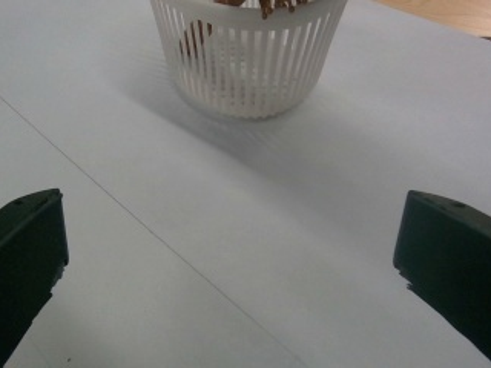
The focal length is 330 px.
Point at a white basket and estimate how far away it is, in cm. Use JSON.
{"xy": [246, 60], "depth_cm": 20.3}
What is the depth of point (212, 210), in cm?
22.0
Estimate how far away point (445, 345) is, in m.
0.169
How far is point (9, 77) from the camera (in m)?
0.311
